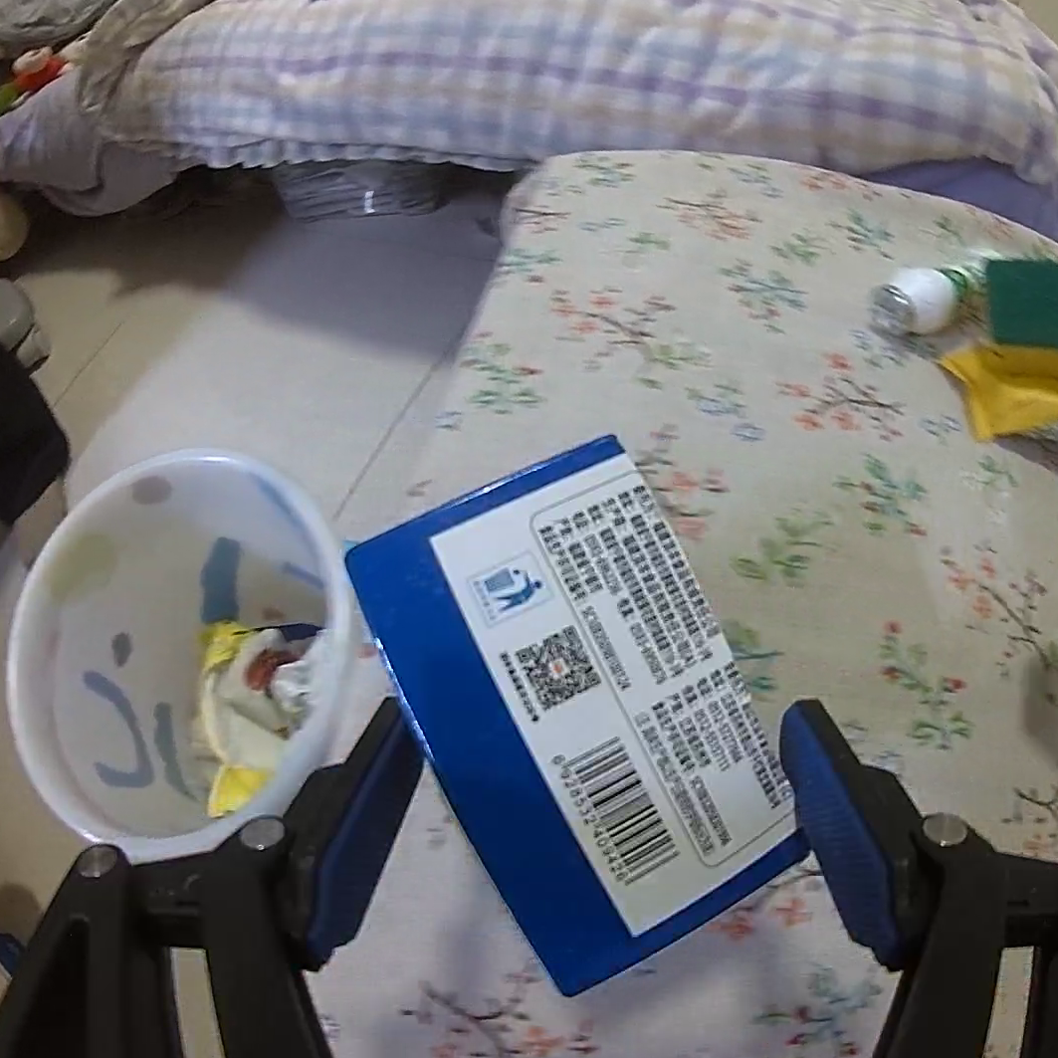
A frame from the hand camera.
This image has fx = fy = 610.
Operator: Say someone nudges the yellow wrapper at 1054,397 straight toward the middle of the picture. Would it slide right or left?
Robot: left
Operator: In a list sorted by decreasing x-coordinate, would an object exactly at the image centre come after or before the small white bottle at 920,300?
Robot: after
